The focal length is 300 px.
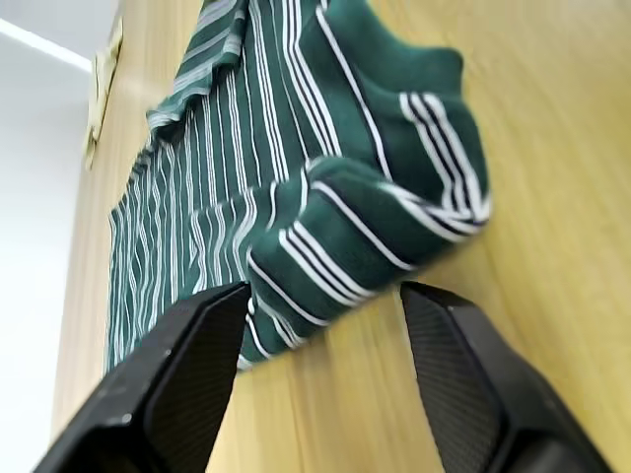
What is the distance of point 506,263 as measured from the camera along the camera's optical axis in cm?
8.4

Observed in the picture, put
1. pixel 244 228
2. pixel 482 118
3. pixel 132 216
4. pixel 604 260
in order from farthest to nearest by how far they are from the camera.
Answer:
pixel 132 216, pixel 244 228, pixel 482 118, pixel 604 260

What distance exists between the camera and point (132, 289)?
302 mm

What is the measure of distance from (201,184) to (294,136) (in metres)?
0.10

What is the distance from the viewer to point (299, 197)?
0.439 feet

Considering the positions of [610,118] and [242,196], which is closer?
[610,118]

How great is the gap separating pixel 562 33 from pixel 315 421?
155mm

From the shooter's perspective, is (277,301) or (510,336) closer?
(510,336)

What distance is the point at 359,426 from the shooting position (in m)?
0.11

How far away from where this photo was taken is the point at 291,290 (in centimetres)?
11.8

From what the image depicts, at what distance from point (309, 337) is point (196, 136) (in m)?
0.19

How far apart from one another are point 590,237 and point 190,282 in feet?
0.68

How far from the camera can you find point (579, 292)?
0.07 meters

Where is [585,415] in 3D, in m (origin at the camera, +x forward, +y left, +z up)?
(0.070, -0.064, -0.038)

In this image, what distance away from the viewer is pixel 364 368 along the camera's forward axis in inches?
4.49

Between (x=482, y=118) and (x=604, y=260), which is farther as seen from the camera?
(x=482, y=118)

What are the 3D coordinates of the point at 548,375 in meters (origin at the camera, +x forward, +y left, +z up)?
(0.076, -0.059, -0.031)

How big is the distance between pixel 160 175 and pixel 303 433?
25.8 centimetres

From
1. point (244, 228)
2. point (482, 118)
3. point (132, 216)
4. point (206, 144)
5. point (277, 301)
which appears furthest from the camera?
point (132, 216)

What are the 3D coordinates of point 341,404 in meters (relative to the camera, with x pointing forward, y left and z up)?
(0.119, -0.009, -0.059)

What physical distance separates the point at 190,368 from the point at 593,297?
95mm

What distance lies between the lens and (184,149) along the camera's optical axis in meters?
0.25

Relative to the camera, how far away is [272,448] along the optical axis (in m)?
0.14
